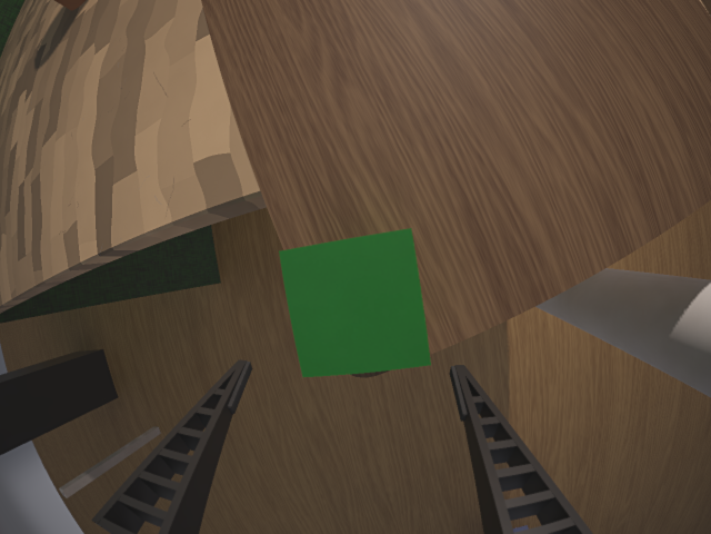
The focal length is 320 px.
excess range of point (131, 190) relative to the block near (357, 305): 7 cm.
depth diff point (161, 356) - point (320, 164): 115 cm.
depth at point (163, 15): 16 cm.
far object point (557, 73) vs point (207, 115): Point (207, 115).
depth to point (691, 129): 10 cm.
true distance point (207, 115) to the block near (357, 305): 14 cm.
